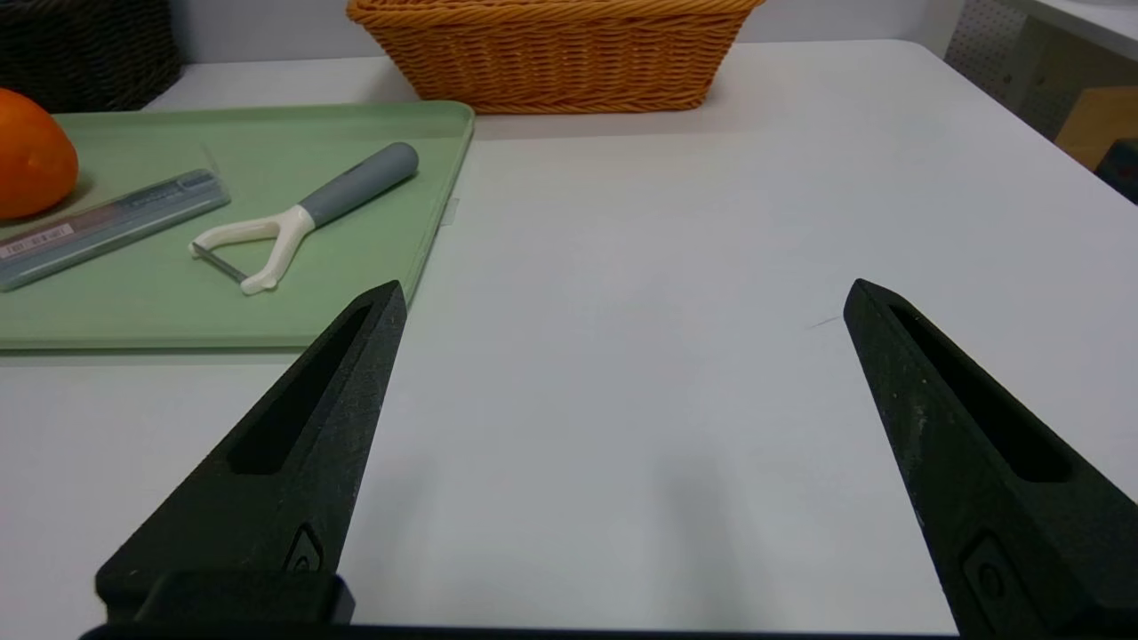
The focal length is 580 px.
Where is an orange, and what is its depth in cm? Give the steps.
Position in the image: (37, 152)
Opposite edges: (39, 107), (39, 212)
Span in the image = 212 - 107 = 105 px
Actual span ~ 6.4 cm
Distance = focal length * actual span / span in the image = 580 * 6.4 / 105 = 35.4 cm
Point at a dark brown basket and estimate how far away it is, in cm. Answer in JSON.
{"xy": [89, 50], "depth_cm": 44.6}
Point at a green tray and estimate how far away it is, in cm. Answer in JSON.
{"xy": [144, 299], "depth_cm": 30.1}
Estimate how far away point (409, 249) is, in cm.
32.5
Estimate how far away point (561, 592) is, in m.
0.182
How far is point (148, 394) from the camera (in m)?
0.253
